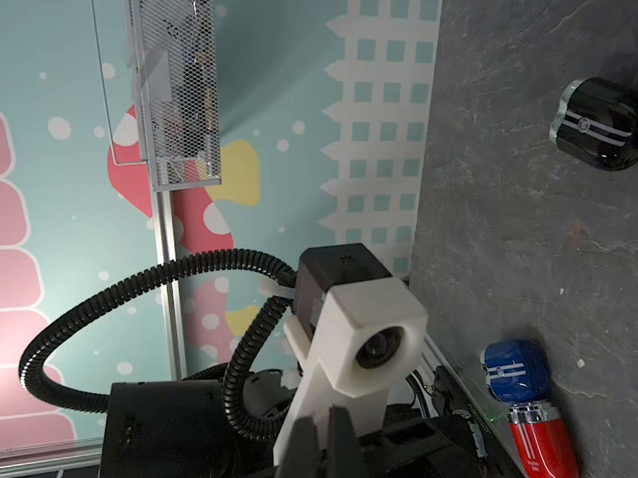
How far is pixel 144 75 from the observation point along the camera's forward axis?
1.407 feet

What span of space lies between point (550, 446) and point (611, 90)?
288 millimetres

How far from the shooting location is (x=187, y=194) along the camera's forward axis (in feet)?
2.162

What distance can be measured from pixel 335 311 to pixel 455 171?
1.537ft

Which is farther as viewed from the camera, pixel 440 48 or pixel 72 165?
pixel 72 165

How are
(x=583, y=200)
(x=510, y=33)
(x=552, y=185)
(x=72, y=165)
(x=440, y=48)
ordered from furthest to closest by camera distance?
(x=72, y=165), (x=440, y=48), (x=510, y=33), (x=552, y=185), (x=583, y=200)

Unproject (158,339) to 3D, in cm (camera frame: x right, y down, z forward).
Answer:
(-30.3, 17.5, 74.7)

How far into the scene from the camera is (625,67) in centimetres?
29.7

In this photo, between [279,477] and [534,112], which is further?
[534,112]

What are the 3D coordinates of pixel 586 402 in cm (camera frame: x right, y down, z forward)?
(23.7, 13.4, 35.4)

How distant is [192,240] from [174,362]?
22.1cm

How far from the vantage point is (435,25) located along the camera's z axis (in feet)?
2.094

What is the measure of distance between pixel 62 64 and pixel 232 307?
45.1 centimetres

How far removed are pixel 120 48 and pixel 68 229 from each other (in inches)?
11.17

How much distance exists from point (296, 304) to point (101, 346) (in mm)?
715

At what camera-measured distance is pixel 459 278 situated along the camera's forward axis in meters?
0.550

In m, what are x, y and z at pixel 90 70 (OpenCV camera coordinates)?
(-0.333, -0.229, 0.565)

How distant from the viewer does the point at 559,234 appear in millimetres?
371

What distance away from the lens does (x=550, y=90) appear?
371 mm

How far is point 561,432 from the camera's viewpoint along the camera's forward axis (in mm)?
367

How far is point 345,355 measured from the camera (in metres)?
0.121

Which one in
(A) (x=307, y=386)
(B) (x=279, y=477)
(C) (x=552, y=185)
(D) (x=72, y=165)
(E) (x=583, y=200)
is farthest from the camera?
(D) (x=72, y=165)

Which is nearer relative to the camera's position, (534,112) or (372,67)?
(534,112)
